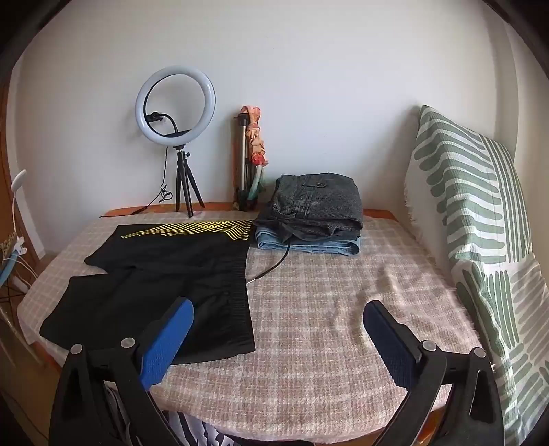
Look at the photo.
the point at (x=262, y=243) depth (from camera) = 47.9 cm
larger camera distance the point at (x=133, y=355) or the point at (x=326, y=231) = the point at (x=326, y=231)
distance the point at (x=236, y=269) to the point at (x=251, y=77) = 54.9 cm
